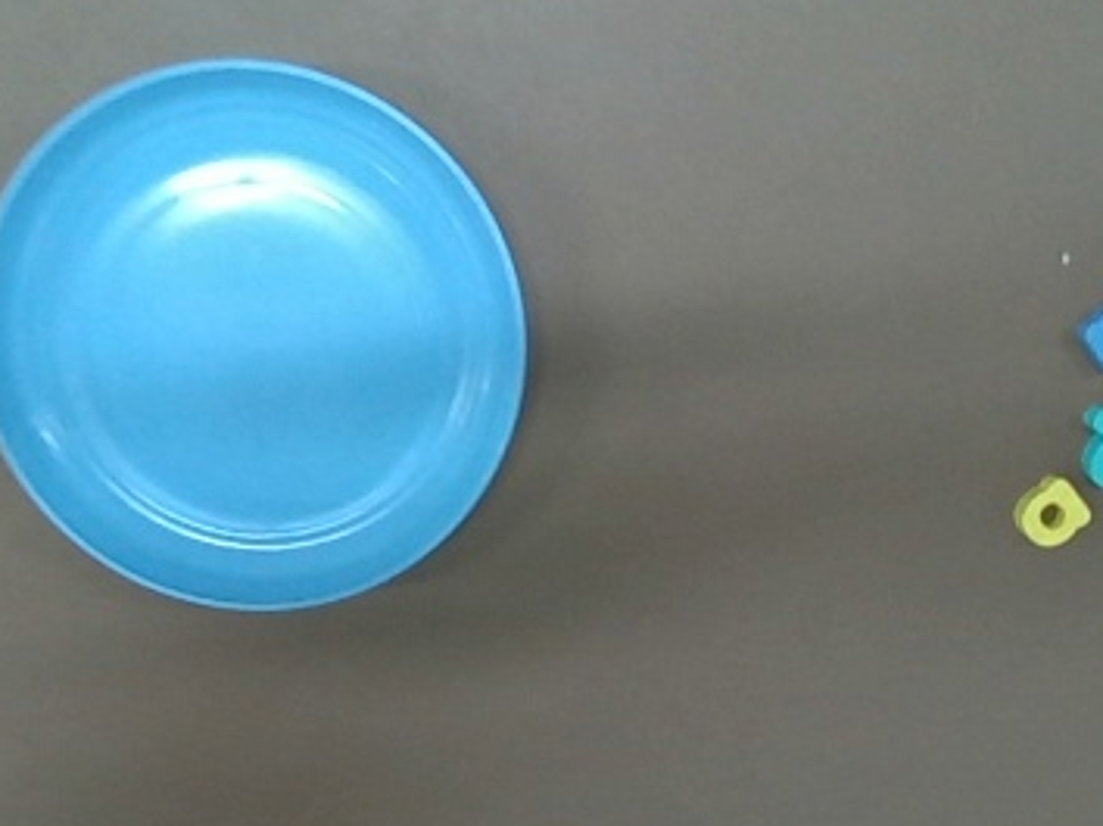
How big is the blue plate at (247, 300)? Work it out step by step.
Physical size ≈ 19.9 cm
Edges: (48, 135), (447, 534)
Size in pixels = √((447 - 48)² + (534 - 135)²) = 564 px
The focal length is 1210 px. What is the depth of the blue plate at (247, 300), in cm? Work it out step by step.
Distance = focal length × physical size / size in pixels = 1210 × 19.9 / 564 = 42.7 cm
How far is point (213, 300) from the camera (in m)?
0.44
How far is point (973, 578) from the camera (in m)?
0.49
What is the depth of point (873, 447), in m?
0.48
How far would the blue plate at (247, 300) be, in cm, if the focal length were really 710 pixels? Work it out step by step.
Distance = focal length × physical size / size in pixels = 710 × 19.9 / 564 = 25.1 cm
